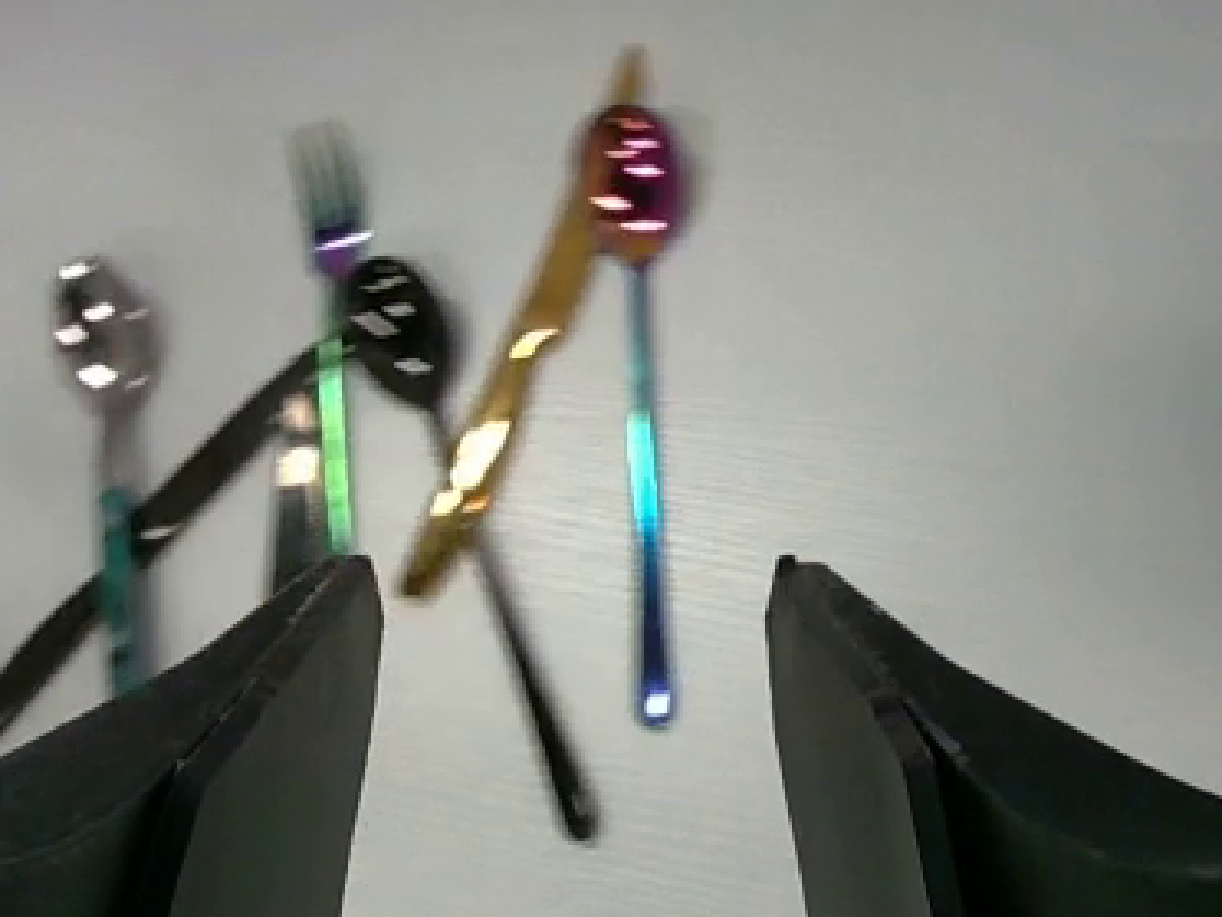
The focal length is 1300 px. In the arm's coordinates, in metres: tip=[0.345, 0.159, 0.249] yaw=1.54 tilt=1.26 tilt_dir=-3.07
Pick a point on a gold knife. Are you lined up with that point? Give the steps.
Gold knife: pixel (546, 313)
Spot straight below the gripper: (850, 795)
Error right in the picture ≈ -0.091 m
Error up in the picture ≈ 0.163 m
Picture right, in the arm's axes = (cos(yaw), sin(yaw)) = (cos(1.54), sin(1.54)) = (0.031, 1.000)
Picture up, in the arm's axes = (-sin(yaw), cos(yaw)) = (-1.000, 0.031)
Move = error right × picture right + error up × picture up = -0.091 × (0.031, 1.000) + 0.163 × (-1.000, 0.031) = (-0.166, -0.086) m
Goal = tip + move = (0.345, 0.159) + (-0.166, -0.086) = (0.179, 0.073) m
Length of the move = √((-0.166)² + (-0.086)²) = 0.187 m
Lined up (within 0.02 m)? 0.187 ≥ 0.02, so no
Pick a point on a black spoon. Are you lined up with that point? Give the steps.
Black spoon: pixel (399, 330)
Spot straight below the gripper: (850, 795)
Error right in the picture ≈ -0.139 m
Error up in the picture ≈ 0.157 m
Picture right, in the arm's axes = (cos(yaw), sin(yaw)) = (cos(1.54), sin(1.54)) = (0.031, 1.000)
Picture up, in the arm's axes = (-sin(yaw), cos(yaw)) = (-1.000, 0.031)
Move = error right × picture right + error up × picture up = -0.139 × (0.031, 1.000) + 0.157 × (-1.000, 0.031) = (-0.161, -0.134) m
Goal = tip + move = (0.345, 0.159) + (-0.161, -0.134) = (0.184, 0.025) m
Length of the move = √((-0.161)² + (-0.134)²) = 0.209 m
Lined up (within 0.02 m)? 0.209 ≥ 0.02, so no
